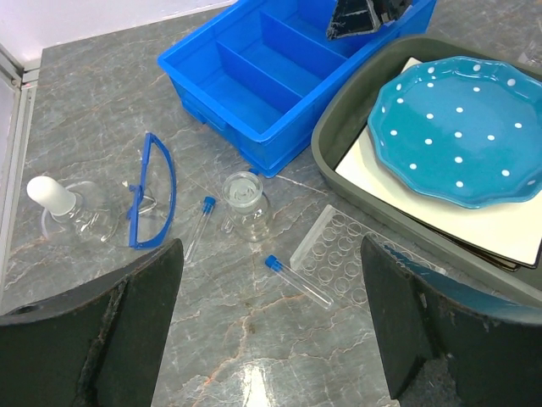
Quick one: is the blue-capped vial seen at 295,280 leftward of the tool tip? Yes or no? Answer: no
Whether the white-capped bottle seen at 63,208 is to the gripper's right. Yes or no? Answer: no
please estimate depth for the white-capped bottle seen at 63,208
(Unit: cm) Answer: 34.6
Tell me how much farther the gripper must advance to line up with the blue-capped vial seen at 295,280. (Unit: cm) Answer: 8.5
